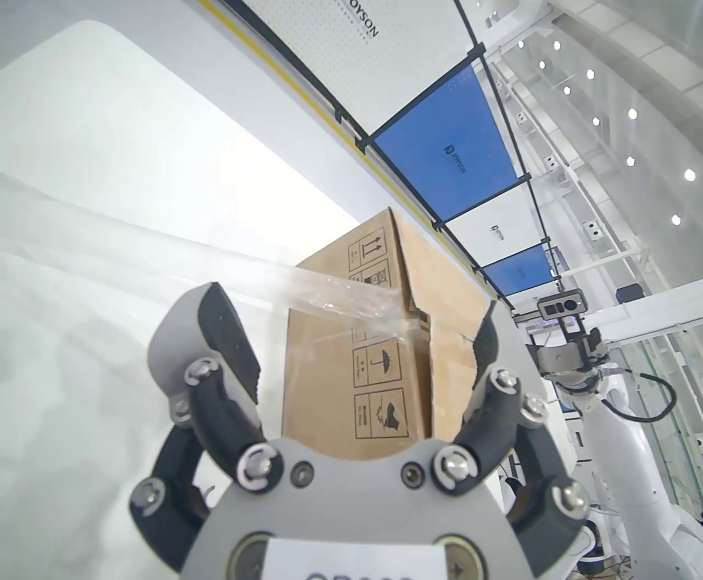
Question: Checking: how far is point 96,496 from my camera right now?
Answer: about 15.5 cm

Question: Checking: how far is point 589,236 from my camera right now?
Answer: about 549.9 cm

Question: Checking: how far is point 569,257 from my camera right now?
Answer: about 569.1 cm

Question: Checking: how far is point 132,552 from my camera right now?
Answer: about 15.4 cm

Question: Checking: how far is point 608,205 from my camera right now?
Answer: about 551.7 cm

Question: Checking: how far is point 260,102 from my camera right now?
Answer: about 153.0 cm

